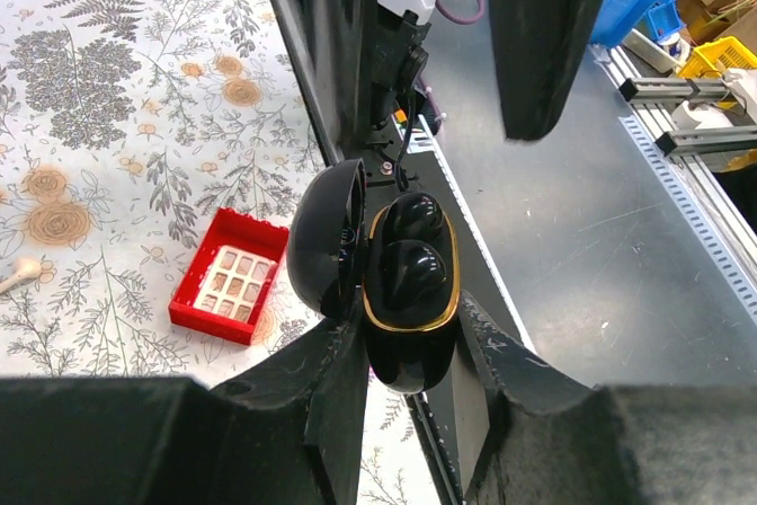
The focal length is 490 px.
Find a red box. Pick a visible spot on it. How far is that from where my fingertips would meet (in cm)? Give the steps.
Where the fingertips would meet: pixel (409, 300), depth ≈ 14.9 cm
Red box: pixel (247, 233), depth ≈ 42.1 cm
Forward = object depth - fingertip depth = 42.1 - 14.9 = 27.2 cm
Right of the fingertips ≈ -14.6 cm
Down from the fingertips ≈ -2.4 cm
Straight-line distance = sqrt(forward^2 + right^2 + down^2) = sqrt(27.2^2 + (-14.6)^2 + (-2.4)^2) = 31.0 cm
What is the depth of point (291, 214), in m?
0.47
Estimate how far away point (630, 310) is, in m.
0.55
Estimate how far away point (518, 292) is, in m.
0.51
